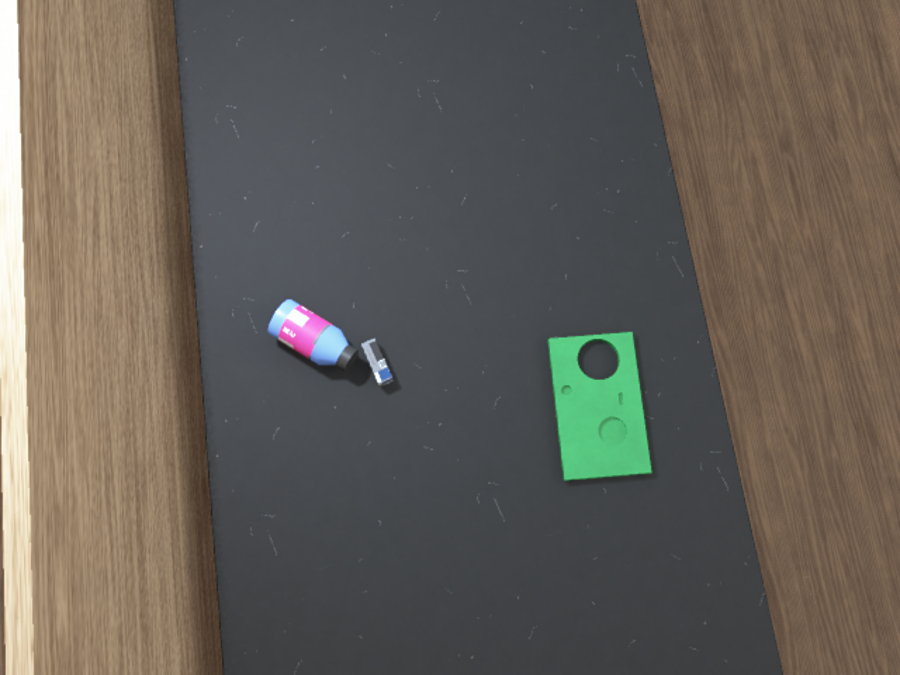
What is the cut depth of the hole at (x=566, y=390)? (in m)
0.004 m

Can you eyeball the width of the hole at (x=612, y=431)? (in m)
0.034 m

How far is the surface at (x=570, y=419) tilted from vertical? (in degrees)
90°

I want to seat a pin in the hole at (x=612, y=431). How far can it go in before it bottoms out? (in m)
0.005 m

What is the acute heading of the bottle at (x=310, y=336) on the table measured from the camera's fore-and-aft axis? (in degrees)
58°

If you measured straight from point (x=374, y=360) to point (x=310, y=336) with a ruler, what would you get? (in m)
0.083 m

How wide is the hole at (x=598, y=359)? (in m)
0.052 m

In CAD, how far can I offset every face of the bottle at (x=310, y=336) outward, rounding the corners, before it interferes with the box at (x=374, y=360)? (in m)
0.006 m

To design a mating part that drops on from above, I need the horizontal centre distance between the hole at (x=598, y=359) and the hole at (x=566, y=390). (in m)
0.056 m

